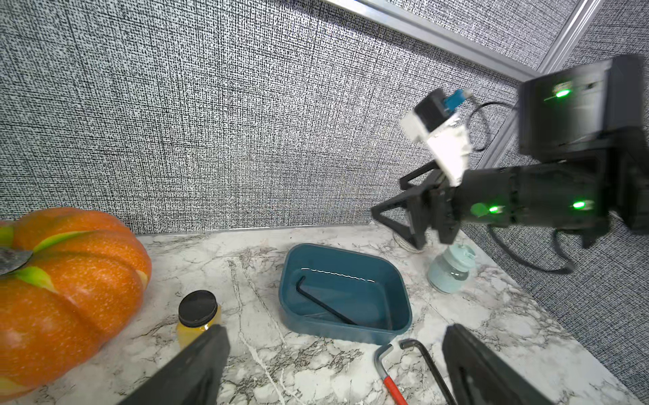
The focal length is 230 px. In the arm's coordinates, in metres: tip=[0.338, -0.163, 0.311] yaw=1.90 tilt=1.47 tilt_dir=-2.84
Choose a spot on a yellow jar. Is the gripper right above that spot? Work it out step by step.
Yellow jar: at (198, 317)
Where the gripper would land: below the picture
Offset right in the picture ≈ -0.117 m
Offset up in the picture ≈ 0.112 m
Picture right, in the arm's axes = (cos(yaw), sin(yaw)) = (cos(1.90), sin(1.90)) = (-0.323, 0.946)
Picture up, in the arm's axes = (-sin(yaw), cos(yaw)) = (-0.946, -0.323)
Move = offset right × picture right + offset up × picture up = -0.117 × (-0.323, 0.946) + 0.112 × (-0.946, -0.323) = (-0.068, -0.147) m
Goal = tip + move = (0.338, -0.163) + (-0.068, -0.147) = (0.270, -0.310) m
Distance to move = √((-0.068)² + (-0.147)²) = 0.162 m
Lined up (within 0.02 m)? 0.162 ≥ 0.02, so no
